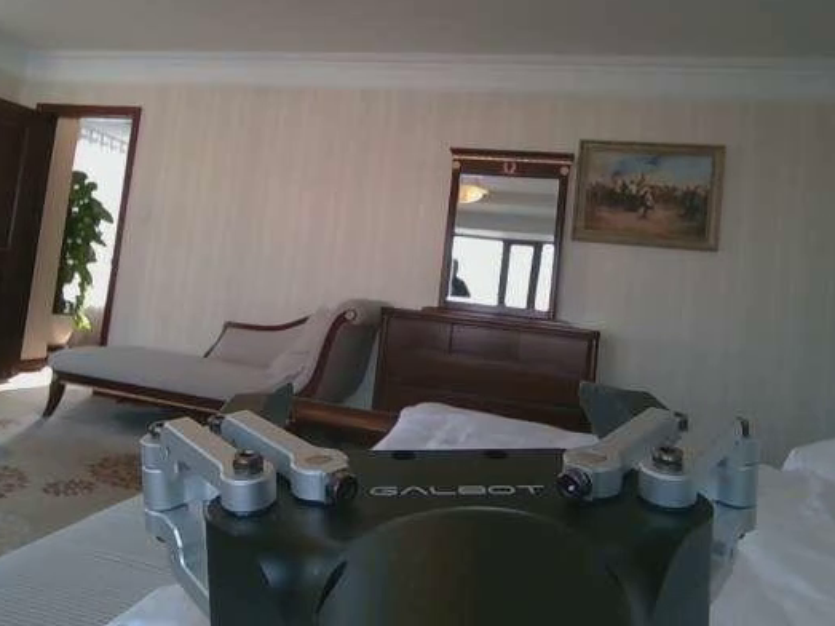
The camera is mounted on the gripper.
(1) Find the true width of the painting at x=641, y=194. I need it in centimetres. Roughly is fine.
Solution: 79 cm.
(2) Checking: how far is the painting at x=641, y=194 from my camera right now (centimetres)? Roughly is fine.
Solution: 361 cm.
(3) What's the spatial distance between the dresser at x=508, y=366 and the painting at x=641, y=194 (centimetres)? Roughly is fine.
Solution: 129 cm.
